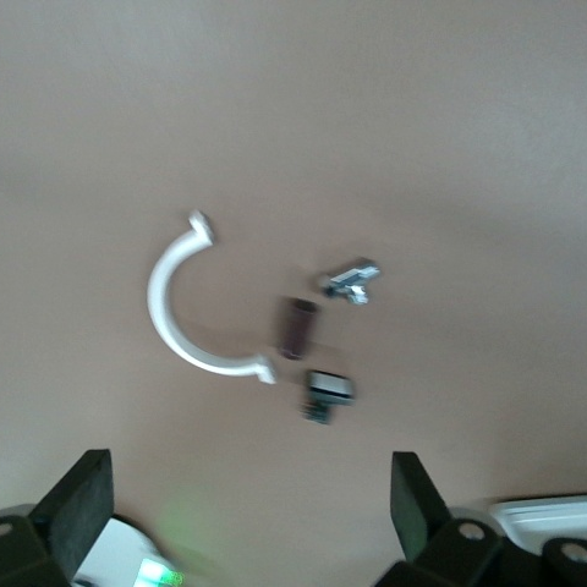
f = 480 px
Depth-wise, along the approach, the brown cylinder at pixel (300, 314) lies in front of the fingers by 33.7 centimetres.
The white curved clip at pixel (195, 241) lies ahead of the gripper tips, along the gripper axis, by 31.8 centimetres.
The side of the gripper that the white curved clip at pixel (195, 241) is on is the left.
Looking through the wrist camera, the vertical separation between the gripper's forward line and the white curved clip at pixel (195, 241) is 9.2 centimetres up.
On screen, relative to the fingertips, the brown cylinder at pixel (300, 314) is higher.
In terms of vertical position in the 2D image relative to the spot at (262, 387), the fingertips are further down.
